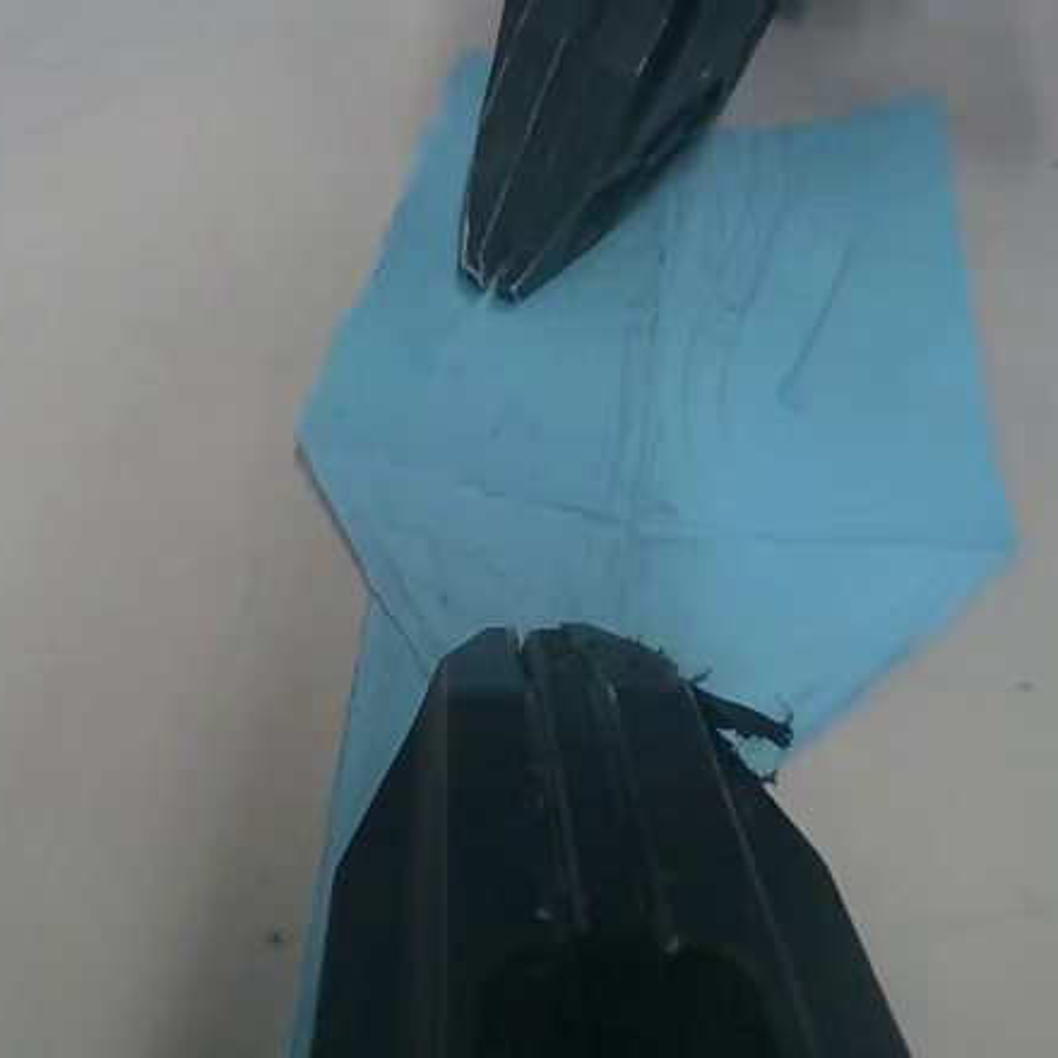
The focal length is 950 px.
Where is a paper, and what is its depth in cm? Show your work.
Pixel: (715, 450)
Edges: (315, 475), (990, 438)
Size in the image = √((990 - 315)² + (475 - 438)²) = 676 px
Real size ≈ 8.2 cm
Distance from the camera = focal length · real size / size in the image = 950 · 8.2 / 676 = 11.5 cm
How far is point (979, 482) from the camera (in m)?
0.111
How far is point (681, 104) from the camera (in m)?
0.128
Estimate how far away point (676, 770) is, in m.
0.065
